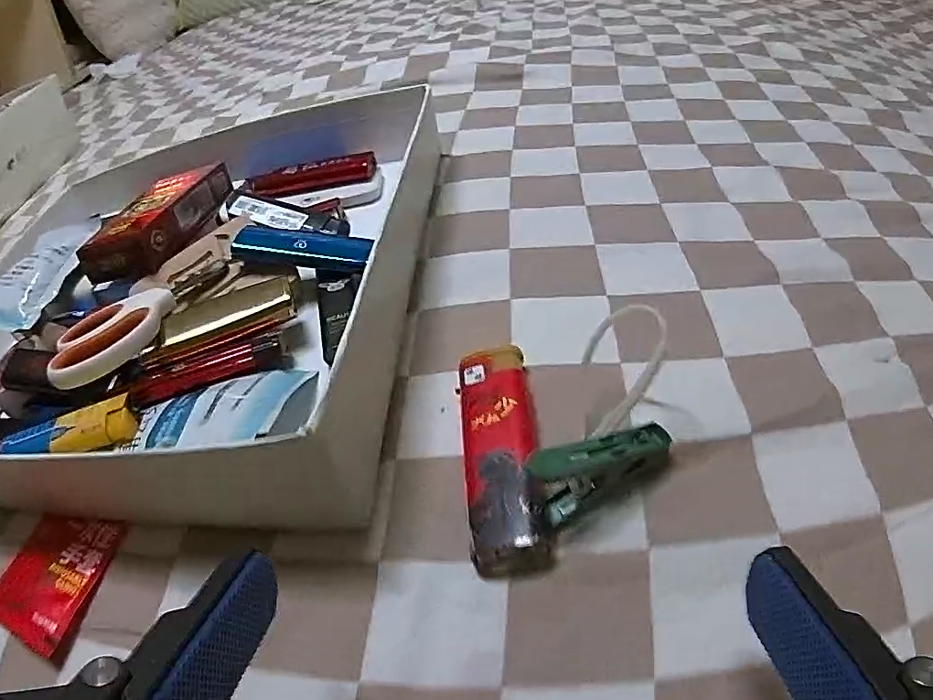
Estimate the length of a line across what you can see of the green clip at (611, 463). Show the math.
Physical size ~ 3.9 cm
Endpoints: (550, 489), (670, 440)
Size in the image = sqrt((670 - 550)**2 + (489 - 440)**2) = 130 px
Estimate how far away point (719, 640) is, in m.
0.13
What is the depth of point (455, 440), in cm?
18.8
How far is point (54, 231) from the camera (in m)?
0.27
